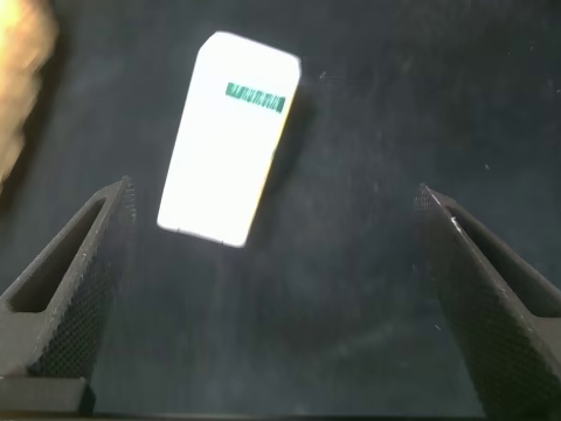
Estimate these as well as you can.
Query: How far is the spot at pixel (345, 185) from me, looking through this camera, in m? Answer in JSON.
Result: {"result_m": 0.202}
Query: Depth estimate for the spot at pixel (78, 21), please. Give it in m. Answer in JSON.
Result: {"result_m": 0.167}
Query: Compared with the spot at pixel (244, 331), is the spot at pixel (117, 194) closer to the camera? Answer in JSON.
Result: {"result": true}
